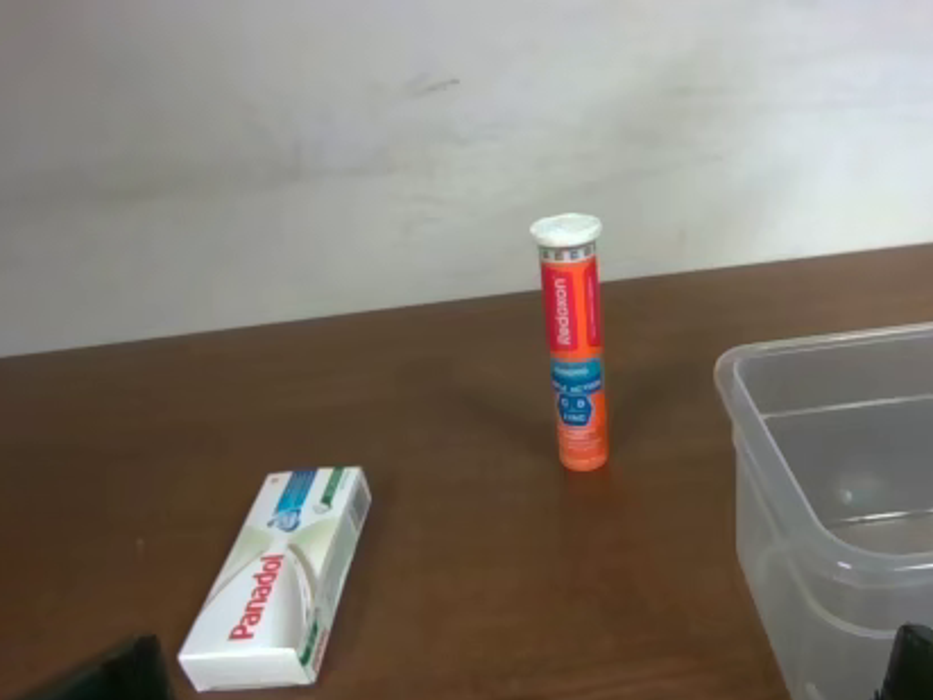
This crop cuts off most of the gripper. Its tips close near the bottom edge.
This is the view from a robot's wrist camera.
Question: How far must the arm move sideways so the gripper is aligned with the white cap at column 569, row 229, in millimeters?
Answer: Right: 16 millimeters

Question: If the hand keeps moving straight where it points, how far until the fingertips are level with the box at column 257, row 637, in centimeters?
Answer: 15.3 centimeters

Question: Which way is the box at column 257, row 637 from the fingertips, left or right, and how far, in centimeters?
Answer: Left: 11.1 centimeters

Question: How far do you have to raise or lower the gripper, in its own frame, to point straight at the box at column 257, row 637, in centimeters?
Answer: Down: 14.0 centimeters

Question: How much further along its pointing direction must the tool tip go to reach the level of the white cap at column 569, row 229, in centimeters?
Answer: 27.0 centimeters

